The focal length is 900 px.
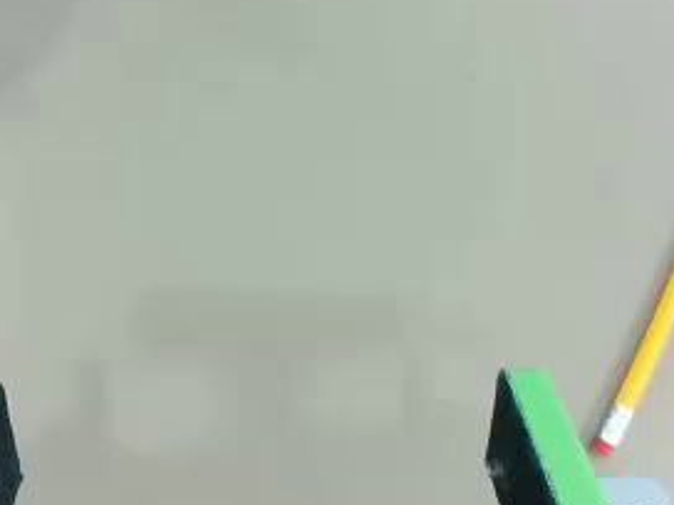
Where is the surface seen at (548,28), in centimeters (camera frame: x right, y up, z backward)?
(7.4, 7.5, -29.7)

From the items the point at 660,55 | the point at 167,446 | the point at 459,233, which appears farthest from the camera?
the point at 660,55

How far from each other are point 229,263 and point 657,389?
0.157 m

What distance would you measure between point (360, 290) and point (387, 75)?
6.8cm

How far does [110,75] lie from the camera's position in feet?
0.848

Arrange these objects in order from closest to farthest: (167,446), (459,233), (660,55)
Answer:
(167,446), (459,233), (660,55)

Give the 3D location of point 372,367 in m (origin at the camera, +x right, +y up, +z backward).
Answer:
(0.011, -0.036, -0.277)

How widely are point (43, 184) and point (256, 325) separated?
0.076 m

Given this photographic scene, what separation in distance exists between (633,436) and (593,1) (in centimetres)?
15.3

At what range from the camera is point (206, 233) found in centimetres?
26.5

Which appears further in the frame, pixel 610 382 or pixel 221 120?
pixel 610 382

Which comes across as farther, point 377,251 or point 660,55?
point 660,55

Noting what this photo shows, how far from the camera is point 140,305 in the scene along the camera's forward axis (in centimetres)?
25.9

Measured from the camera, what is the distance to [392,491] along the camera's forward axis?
0.277 m

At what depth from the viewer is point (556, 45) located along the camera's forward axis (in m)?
0.297

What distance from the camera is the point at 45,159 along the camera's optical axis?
0.253m

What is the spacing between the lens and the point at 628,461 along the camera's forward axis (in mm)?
299

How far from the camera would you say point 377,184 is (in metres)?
0.279

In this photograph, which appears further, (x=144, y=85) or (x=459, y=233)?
(x=459, y=233)

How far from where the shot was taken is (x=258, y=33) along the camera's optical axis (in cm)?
27.1

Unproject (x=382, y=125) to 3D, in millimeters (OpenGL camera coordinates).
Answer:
(15, 40, -280)

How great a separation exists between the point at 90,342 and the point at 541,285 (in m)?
0.144

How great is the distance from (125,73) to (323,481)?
13.8 centimetres
